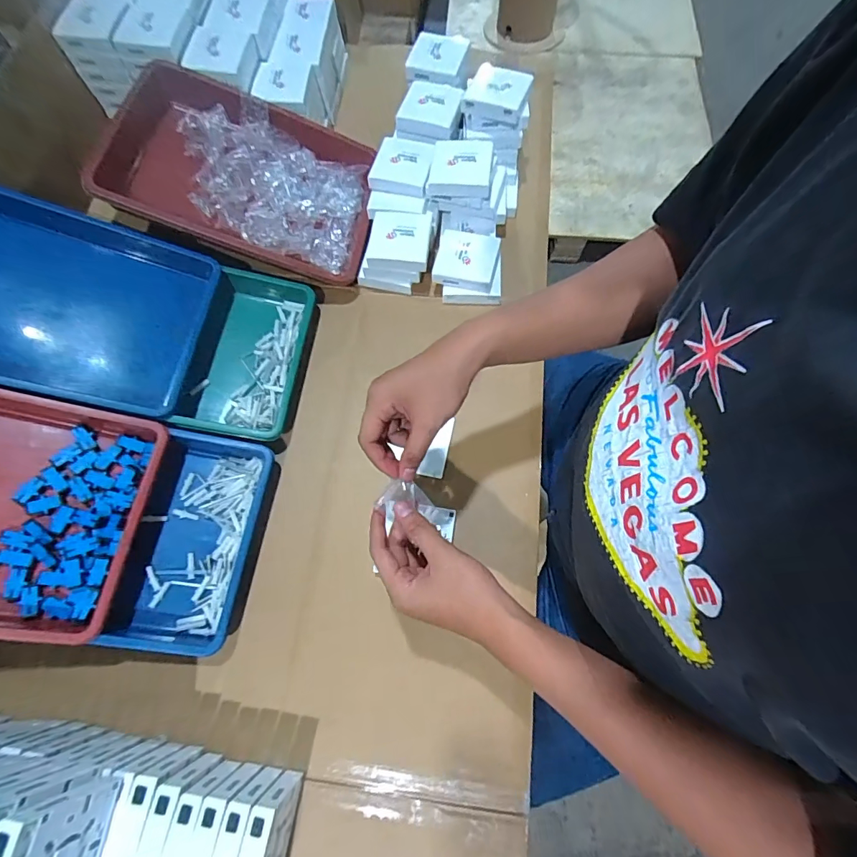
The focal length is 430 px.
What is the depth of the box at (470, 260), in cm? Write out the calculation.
Edges: (435, 255), (496, 265)
Real size ≈ 9.1 cm
Size in pixels = sqrt((496 - 435)^2 + (265 - 255)^2) = 62 px
Distance from the camera = focal length * real size / size in pixels = 430 * 9.1 / 62 = 63.1 cm
